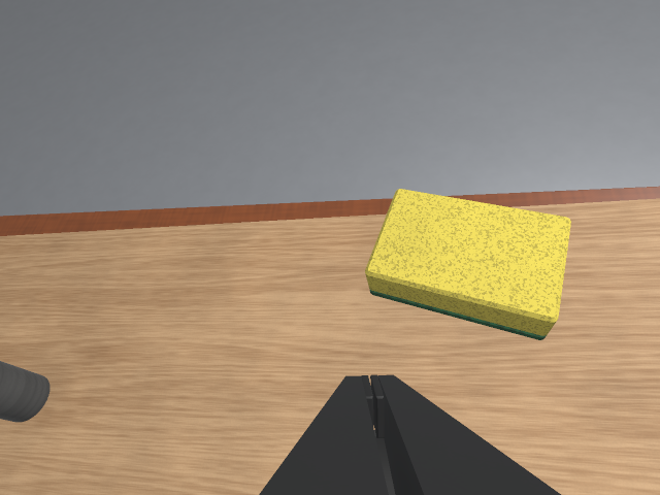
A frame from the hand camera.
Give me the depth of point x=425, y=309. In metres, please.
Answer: Roughly 0.254 metres
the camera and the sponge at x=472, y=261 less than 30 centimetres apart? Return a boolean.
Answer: True
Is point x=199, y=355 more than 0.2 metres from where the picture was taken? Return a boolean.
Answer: True
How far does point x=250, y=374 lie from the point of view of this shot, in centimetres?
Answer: Roughly 25.4 centimetres
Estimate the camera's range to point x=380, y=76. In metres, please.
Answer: Roughly 1.439 metres
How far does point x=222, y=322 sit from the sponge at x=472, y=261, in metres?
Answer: Roughly 0.166 metres
